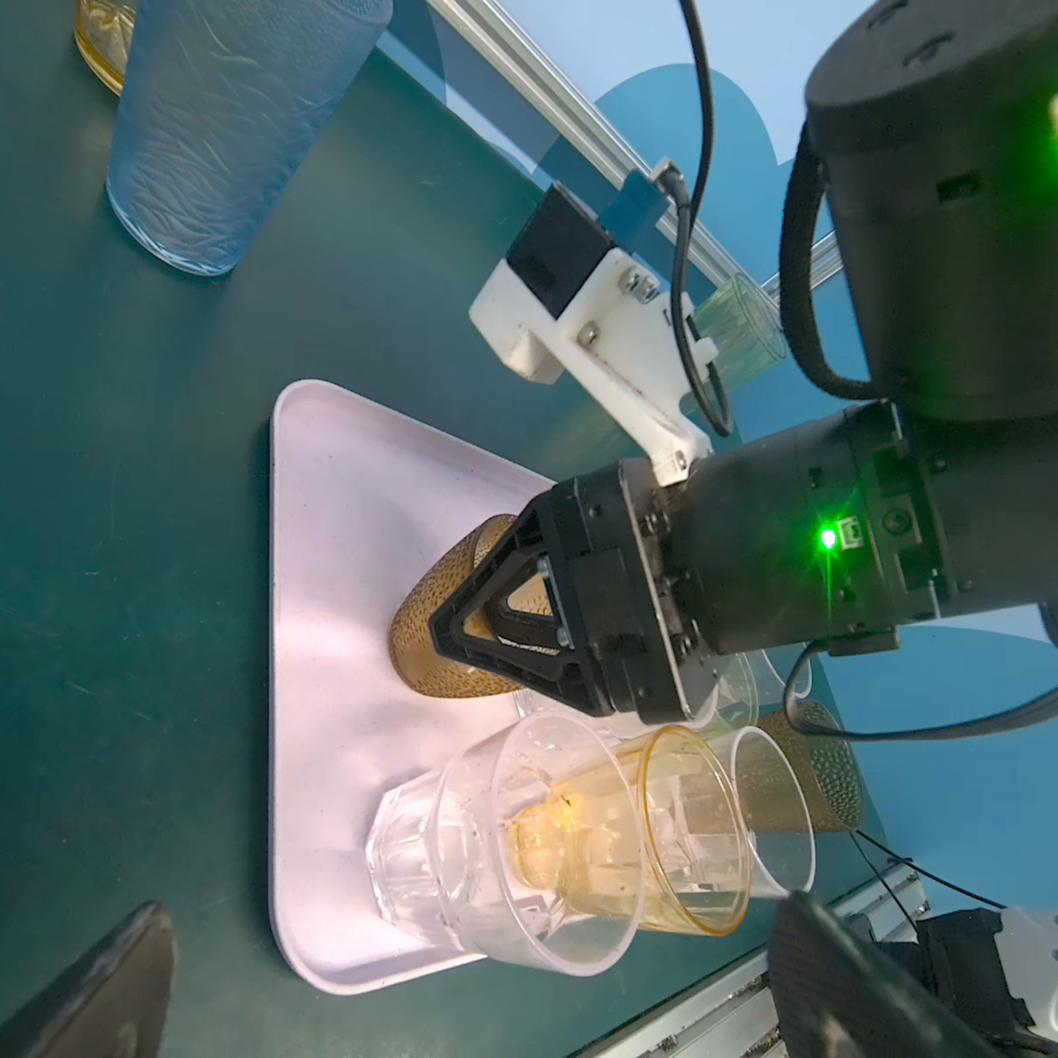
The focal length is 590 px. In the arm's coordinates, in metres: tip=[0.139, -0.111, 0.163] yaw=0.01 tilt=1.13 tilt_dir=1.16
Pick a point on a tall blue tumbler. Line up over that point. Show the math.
Tall blue tumbler: at (240, 71)
Spot straight below the gripper: (163, 931)
Gap right in the picture: about -0.062 m, after correcting for the viewing angle (in raw pixels, the point is right of the landing spot)
Gap up in the picture: about 0.257 m
Picture right, in the arm's axes = (cos(yaw), sin(yaw)) = (cos(0.01), sin(0.01)) = (1.000, 0.010)
Picture up, in the arm's axes = (-sin(yaw), cos(yaw)) = (-0.010, 1.000)
Move = gap right * picture right + gap up * picture up = -0.062 * (1.000, 0.010) + 0.257 * (-0.010, 1.000) = (-0.065, 0.256) m
Target = tip + move = (0.139, -0.111) + (-0.065, 0.256) = (0.074, 0.145) m
Distance to move = sqrt((-0.065)^2 + 0.256^2) = 0.264 m
Lined up already (within 0.02 m)? 0.264 >= 0.02, so no
